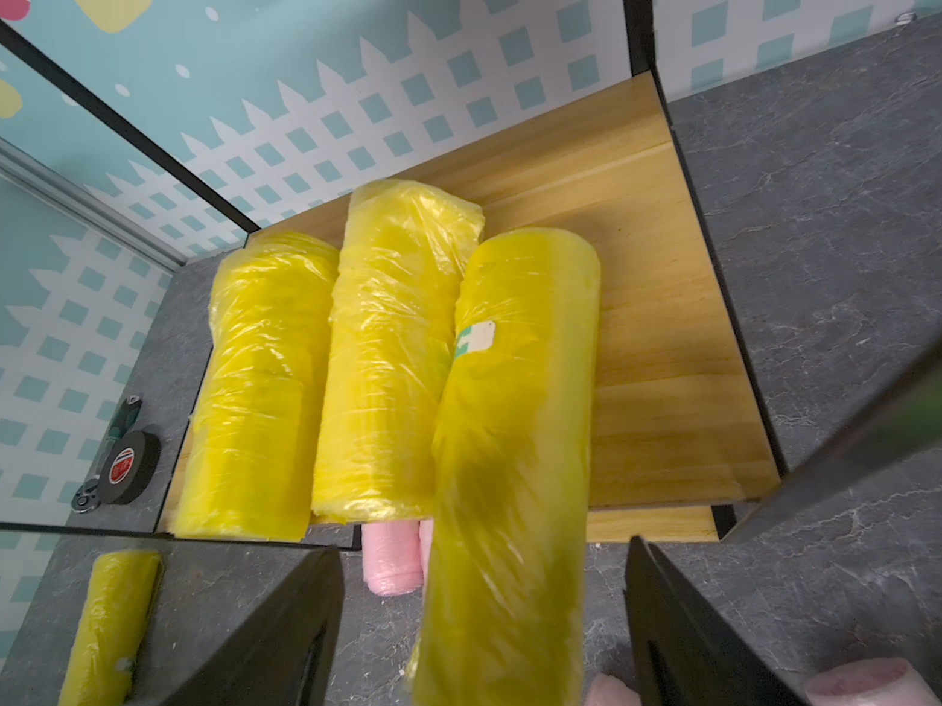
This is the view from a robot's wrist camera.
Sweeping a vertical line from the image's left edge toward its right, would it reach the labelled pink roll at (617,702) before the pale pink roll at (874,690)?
yes
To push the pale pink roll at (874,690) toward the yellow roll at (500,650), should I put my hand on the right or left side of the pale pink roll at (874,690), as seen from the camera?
right
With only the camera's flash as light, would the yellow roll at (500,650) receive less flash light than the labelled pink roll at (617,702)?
no
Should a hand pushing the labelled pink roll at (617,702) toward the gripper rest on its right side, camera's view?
yes
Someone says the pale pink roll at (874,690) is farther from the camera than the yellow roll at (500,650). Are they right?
yes
